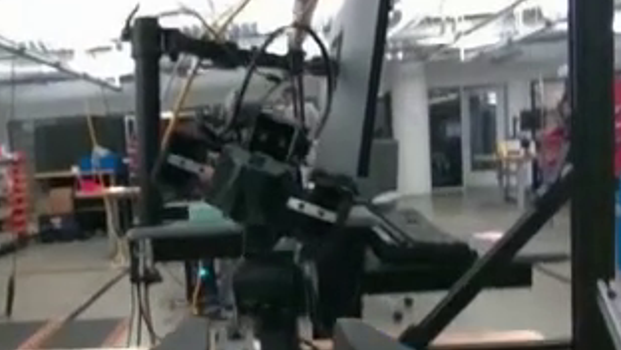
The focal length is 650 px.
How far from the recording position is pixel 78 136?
5.064 meters

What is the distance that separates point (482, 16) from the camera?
15.477 ft

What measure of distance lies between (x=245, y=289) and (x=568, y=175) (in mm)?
384

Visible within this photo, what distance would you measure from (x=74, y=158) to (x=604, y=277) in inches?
191.44

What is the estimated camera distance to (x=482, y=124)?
4.828 meters

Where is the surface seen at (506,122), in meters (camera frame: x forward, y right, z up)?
(4.844, 1.353, 0.358)

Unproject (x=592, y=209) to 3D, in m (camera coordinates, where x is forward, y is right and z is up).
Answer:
(0.759, 0.305, -0.041)

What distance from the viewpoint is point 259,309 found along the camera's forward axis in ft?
2.537

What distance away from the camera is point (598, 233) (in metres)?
0.758

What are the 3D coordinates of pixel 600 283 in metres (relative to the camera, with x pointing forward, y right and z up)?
(0.754, 0.315, -0.122)

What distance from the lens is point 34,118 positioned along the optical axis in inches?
199.23

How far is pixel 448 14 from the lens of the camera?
468.5 centimetres

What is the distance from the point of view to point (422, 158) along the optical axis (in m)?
4.672

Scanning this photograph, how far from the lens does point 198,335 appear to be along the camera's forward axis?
3.76 inches

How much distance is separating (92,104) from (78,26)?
655 millimetres

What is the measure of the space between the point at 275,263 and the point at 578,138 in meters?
0.360

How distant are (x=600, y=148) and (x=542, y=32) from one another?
4.302 m

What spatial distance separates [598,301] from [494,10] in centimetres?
426.5
